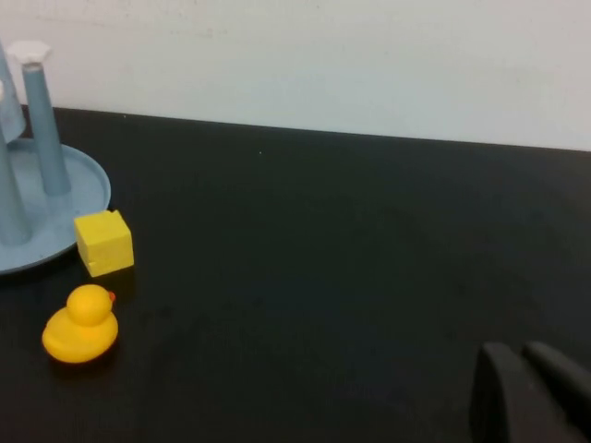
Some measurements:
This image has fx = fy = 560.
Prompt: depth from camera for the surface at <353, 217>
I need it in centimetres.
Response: 45.9 centimetres.

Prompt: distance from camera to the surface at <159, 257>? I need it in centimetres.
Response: 39.6 centimetres.

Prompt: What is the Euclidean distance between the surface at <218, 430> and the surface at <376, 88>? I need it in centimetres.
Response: 35.7 centimetres.

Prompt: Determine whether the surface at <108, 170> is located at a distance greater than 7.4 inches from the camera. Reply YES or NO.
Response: YES.

